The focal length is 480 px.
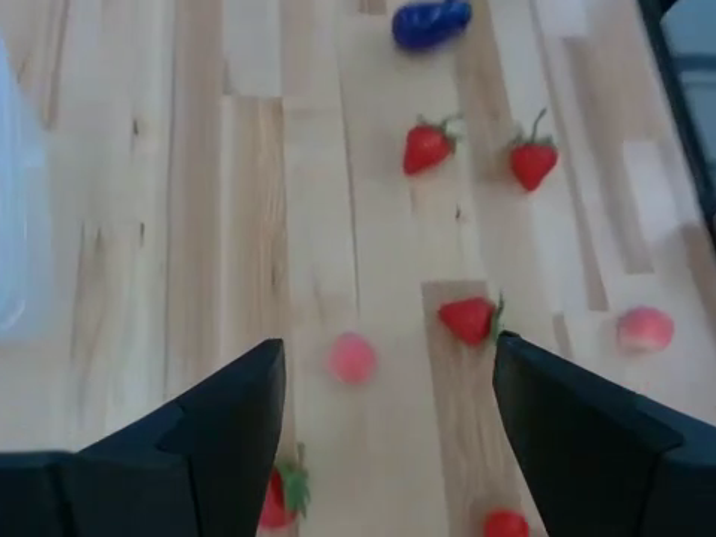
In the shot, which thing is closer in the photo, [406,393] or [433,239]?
[406,393]

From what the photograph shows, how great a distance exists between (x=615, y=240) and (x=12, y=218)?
37.8cm

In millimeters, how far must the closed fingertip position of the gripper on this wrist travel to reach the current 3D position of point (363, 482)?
203

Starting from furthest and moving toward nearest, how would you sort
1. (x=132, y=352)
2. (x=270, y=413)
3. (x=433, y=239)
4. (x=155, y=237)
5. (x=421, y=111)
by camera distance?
(x=421, y=111) > (x=433, y=239) > (x=155, y=237) > (x=132, y=352) > (x=270, y=413)

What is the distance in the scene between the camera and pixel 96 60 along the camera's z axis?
0.34m

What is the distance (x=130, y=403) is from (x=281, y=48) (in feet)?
0.90

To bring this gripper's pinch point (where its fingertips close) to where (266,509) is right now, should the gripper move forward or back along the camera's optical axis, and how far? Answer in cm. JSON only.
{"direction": "forward", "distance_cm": 13.7}

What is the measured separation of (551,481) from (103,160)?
1.088 feet

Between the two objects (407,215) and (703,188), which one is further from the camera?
(703,188)

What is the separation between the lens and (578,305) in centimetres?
34.0

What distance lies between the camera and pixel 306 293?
1.027 feet

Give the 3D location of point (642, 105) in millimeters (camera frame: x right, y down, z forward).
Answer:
(235, -135, 406)

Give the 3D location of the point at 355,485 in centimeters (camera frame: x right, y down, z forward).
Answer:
(-0.2, 12.7, 28.2)

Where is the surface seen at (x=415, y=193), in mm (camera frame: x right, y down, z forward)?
(41, -54, 348)

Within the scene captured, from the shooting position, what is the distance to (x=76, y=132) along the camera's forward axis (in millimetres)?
323

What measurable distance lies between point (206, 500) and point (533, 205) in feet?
1.12

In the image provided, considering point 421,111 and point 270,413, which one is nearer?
point 270,413

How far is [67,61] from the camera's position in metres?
0.34

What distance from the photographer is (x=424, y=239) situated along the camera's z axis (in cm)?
33.8

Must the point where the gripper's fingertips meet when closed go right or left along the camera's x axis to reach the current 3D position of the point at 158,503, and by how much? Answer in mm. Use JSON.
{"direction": "left", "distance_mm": 27}

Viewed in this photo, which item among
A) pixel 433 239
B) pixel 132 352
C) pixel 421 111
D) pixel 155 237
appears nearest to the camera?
pixel 132 352

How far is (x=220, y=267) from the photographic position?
30.9cm

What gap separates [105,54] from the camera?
345 mm

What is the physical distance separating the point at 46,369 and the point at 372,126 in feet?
0.88

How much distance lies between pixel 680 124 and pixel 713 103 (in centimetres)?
153.4

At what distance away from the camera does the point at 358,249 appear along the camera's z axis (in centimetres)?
32.8

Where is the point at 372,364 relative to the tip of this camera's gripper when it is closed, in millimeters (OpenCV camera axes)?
(2, 37, 178)
